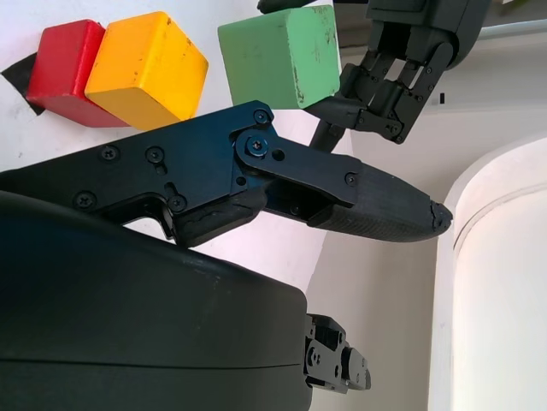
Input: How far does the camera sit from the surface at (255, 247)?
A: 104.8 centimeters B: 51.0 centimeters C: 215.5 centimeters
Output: B
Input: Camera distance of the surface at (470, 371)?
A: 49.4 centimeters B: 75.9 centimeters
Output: B
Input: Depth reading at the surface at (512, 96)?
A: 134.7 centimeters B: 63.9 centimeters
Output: A
